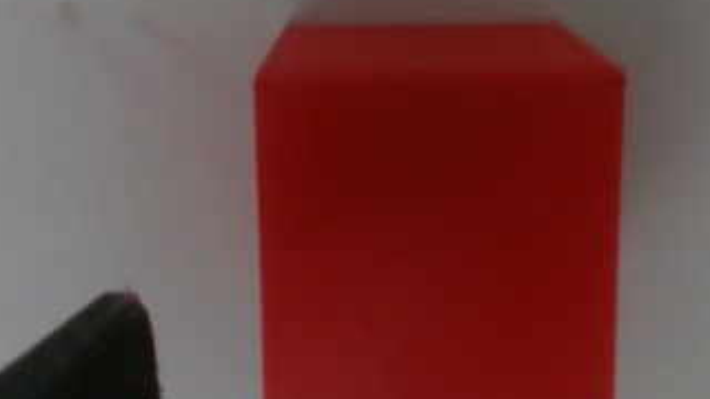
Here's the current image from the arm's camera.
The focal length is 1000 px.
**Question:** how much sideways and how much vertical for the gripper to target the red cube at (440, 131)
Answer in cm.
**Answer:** left: 0.2, up: 2.3

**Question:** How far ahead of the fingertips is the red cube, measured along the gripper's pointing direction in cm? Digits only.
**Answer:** 2.0

